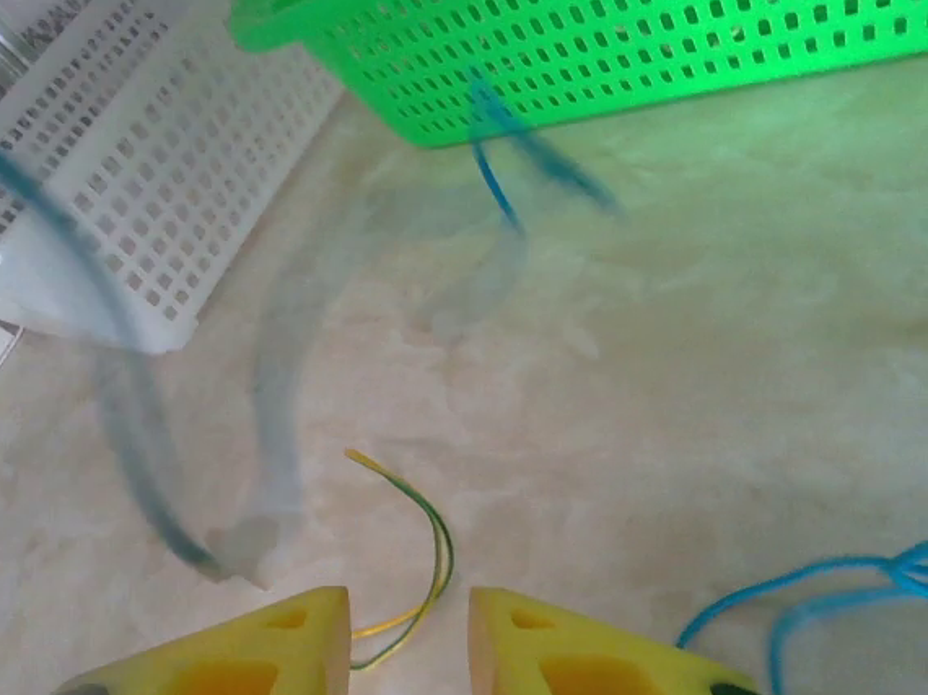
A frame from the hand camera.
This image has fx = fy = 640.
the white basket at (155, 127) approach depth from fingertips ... 237 mm
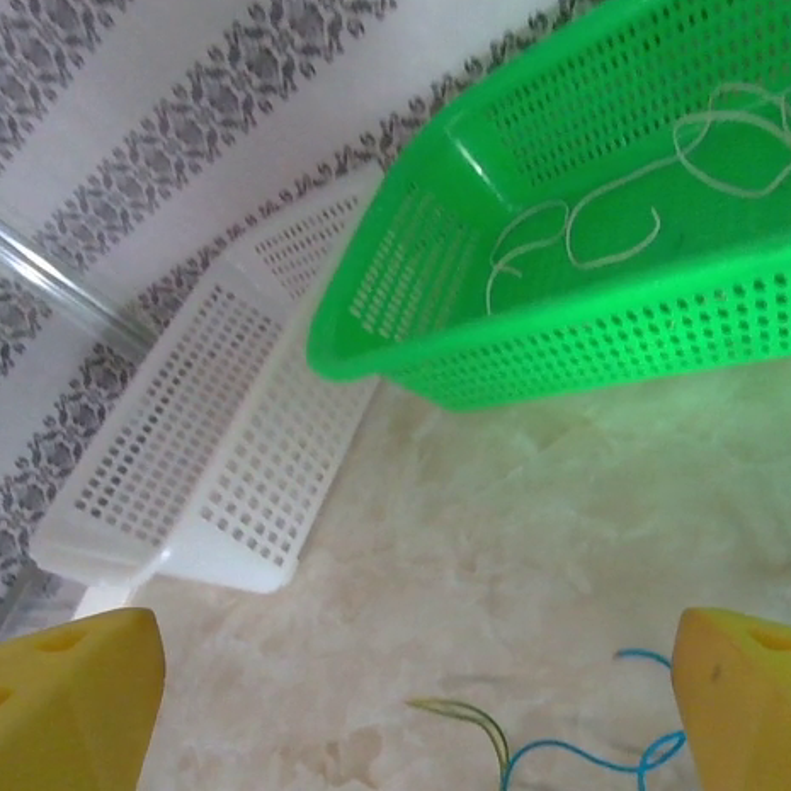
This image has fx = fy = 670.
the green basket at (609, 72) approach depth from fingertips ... 408 mm
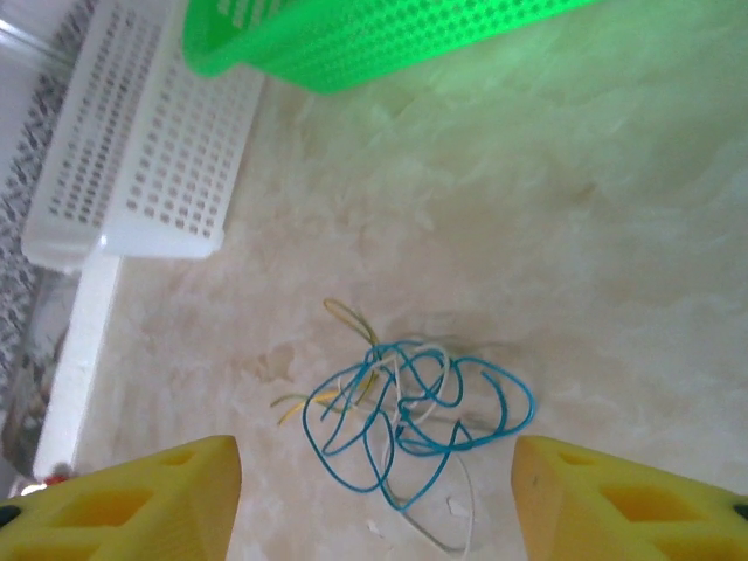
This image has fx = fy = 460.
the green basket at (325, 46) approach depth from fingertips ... 231 mm
